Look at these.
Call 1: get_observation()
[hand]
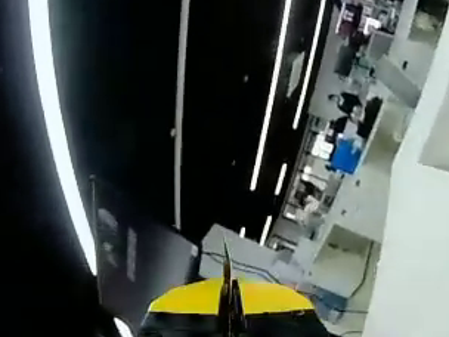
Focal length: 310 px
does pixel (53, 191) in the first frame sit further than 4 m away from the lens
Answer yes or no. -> No.
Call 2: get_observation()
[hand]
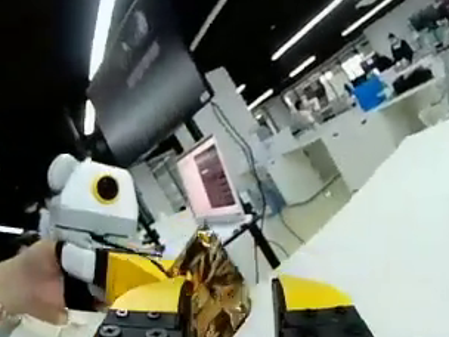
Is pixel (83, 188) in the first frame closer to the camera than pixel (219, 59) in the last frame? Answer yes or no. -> Yes.
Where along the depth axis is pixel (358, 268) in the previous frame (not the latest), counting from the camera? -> About 3.62 m.
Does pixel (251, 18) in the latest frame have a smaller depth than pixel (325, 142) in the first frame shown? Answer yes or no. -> Yes.
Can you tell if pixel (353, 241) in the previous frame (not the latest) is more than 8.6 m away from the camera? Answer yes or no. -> No.
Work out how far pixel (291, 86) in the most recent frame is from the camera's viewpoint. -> About 5.22 m.
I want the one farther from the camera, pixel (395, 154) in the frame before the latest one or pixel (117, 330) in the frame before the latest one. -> Pixel (117, 330) in the frame before the latest one.
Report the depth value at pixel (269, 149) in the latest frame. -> About 4.13 m.
